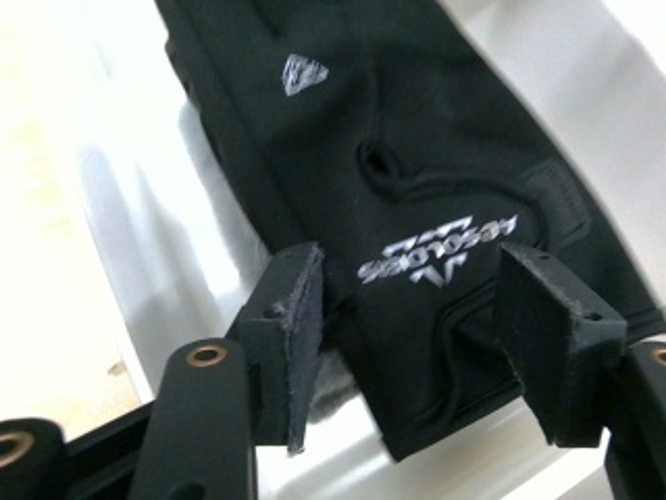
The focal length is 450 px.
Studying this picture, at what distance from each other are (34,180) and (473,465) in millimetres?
237

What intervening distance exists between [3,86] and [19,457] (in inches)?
9.66

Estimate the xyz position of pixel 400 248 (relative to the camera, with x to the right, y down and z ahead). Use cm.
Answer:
(1.9, 0.0, 12.4)

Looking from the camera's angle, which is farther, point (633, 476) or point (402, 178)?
point (402, 178)

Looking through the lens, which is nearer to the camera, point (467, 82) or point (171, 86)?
point (467, 82)

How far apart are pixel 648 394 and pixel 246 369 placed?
5.5cm

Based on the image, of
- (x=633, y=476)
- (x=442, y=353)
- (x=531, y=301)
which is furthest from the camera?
(x=442, y=353)

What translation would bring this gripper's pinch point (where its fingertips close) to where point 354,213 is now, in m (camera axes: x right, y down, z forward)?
(-0.013, -0.018, 0.016)

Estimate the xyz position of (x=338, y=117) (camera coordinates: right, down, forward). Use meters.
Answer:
(0.002, -0.041, 0.142)

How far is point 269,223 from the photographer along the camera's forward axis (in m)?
0.137

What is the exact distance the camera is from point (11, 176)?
0.727 feet

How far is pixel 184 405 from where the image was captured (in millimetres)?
59

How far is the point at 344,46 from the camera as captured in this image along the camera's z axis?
0.155 meters

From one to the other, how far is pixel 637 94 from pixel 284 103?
0.468 feet

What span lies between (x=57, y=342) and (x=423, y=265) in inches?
6.43

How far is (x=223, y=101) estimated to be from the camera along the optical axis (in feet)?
0.493

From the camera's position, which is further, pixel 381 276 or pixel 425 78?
pixel 425 78

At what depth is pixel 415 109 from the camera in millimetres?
142

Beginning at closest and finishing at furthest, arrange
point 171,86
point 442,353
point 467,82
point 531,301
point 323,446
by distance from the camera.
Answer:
point 531,301 < point 442,353 < point 467,82 < point 323,446 < point 171,86

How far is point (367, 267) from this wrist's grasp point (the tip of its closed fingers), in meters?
0.016

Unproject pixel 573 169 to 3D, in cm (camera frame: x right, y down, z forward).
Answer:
(7.4, -2.5, 13.3)

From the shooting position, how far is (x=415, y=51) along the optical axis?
155 mm

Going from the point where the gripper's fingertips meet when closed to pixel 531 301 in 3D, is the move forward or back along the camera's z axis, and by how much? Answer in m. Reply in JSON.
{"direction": "back", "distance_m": 0.031}

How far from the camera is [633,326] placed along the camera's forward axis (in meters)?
0.109

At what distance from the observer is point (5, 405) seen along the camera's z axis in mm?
190

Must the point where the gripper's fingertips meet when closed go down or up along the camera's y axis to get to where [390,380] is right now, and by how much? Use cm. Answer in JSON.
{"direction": "down", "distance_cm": 2.8}
